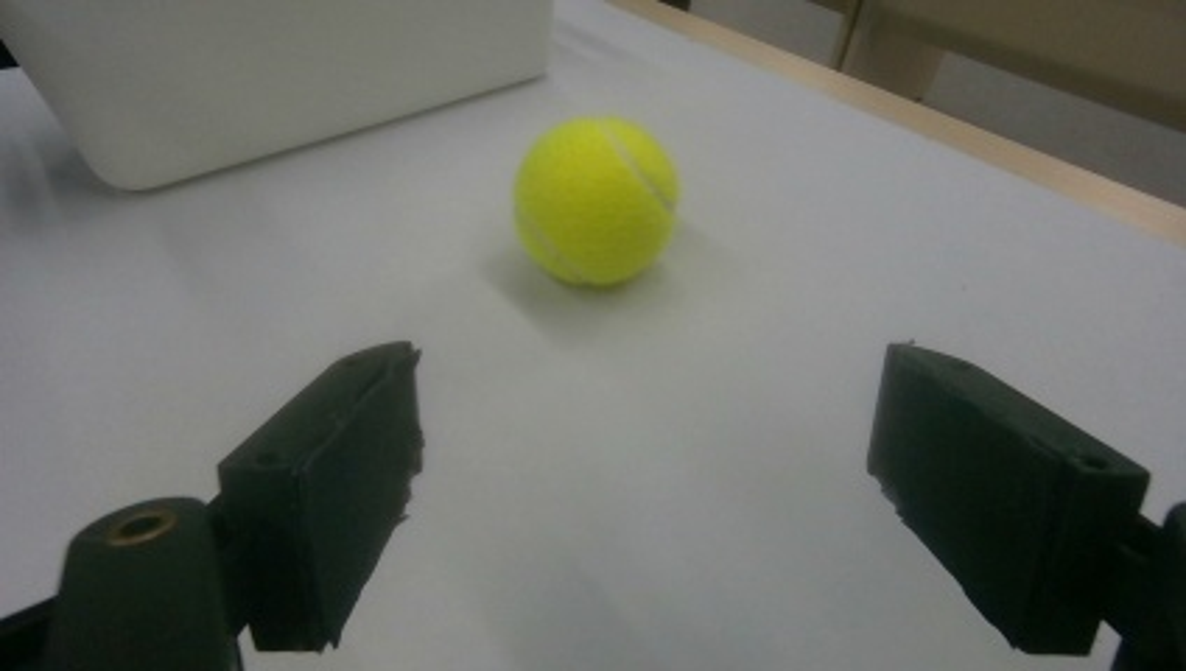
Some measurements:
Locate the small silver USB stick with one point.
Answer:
small silver USB stick not found
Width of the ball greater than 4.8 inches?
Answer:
no
